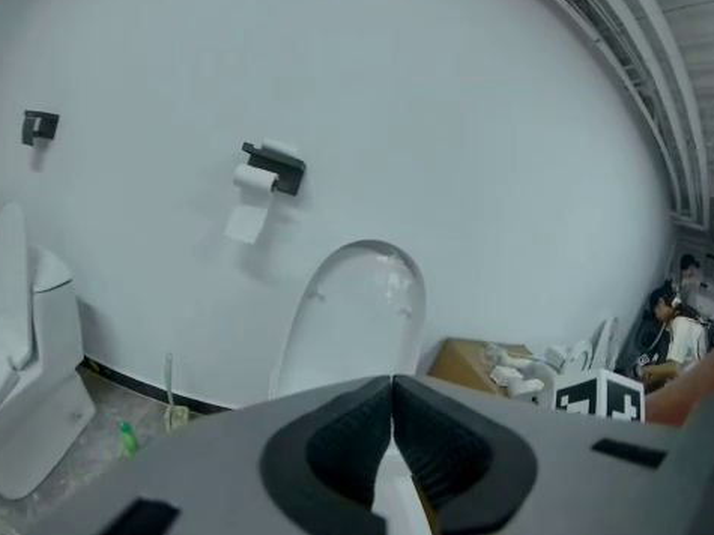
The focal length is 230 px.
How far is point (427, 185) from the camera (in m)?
0.73
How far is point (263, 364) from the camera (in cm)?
76.2
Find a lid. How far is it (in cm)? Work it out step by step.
Location: (357, 305)
Edges: (291, 323), (424, 300)
Size in the image = sqrt((424 - 291)**2 + (323 - 300)**2) = 135 px
Physical size ~ 35.9 cm
Depth = focal length * physical size / size in the image = 230 * 35.9 / 135 = 61.2 cm
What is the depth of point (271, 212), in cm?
64.0
